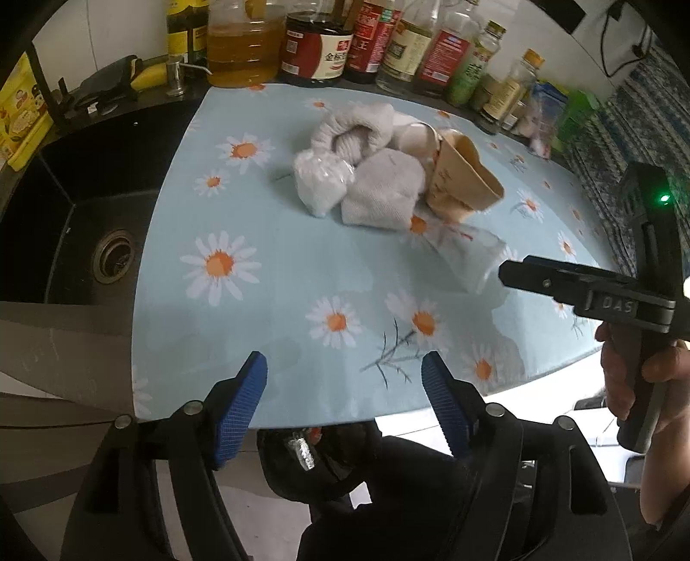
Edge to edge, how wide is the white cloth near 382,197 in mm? 55
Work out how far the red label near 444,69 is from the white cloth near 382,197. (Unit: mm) 346
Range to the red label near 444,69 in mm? 314
